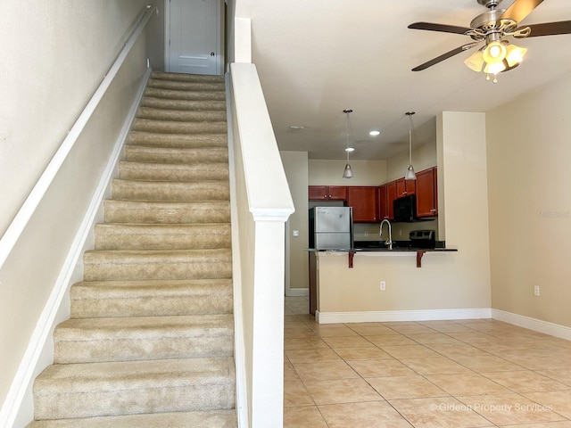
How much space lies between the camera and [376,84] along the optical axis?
4.13 m

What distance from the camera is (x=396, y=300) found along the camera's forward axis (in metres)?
5.01

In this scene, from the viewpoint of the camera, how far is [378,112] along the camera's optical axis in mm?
5059

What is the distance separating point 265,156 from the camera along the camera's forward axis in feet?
6.12

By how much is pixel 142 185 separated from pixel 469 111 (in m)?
4.03

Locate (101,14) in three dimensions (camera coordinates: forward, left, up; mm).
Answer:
(2906, 1341, 1451)

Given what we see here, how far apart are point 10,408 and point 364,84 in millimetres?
3822

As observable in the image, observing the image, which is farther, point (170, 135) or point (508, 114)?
point (508, 114)

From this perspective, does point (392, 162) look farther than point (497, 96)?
Yes

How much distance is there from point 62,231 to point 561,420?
2.94m

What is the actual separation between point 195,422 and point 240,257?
876mm

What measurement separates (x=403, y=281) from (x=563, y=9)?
3.22m

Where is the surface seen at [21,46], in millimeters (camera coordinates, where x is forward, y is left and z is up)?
(1744, 1151, 731)

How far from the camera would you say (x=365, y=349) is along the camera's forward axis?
3.62m

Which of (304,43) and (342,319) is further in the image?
(342,319)

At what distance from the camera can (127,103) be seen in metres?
3.67

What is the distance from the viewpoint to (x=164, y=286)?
238 centimetres

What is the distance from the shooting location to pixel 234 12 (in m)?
3.01

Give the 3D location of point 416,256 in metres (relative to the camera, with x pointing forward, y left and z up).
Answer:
(5.04, -1.65, -0.53)

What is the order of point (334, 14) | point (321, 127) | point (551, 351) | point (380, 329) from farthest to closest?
point (321, 127) → point (380, 329) → point (551, 351) → point (334, 14)

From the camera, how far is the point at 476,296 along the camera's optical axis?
16.5ft

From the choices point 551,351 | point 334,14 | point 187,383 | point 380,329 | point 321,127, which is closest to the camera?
point 187,383

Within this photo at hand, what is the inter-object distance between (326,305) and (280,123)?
253 centimetres
